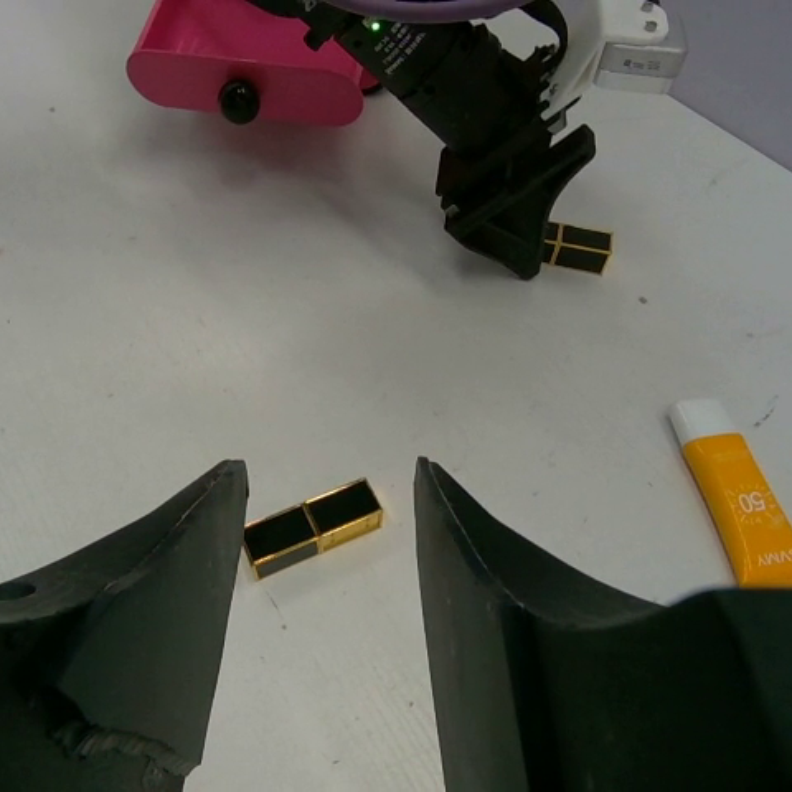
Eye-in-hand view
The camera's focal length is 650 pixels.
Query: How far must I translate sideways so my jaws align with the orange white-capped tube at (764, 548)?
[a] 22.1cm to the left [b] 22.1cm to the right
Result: b
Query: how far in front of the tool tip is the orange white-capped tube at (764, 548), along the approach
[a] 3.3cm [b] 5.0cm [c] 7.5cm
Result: c
